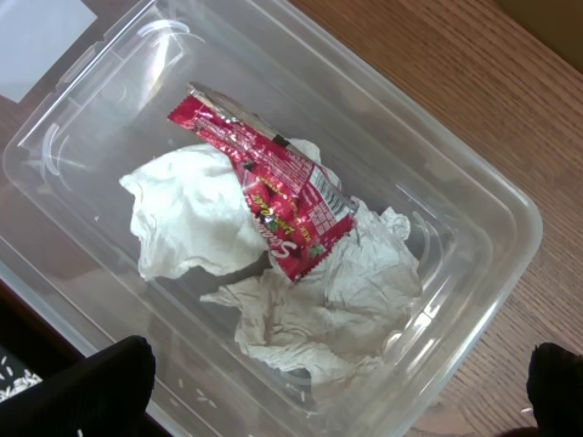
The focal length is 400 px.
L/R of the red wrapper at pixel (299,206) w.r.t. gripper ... Left.
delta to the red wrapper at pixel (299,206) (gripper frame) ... 2.7 cm left; 3.0 cm down; 15.6 cm forward.
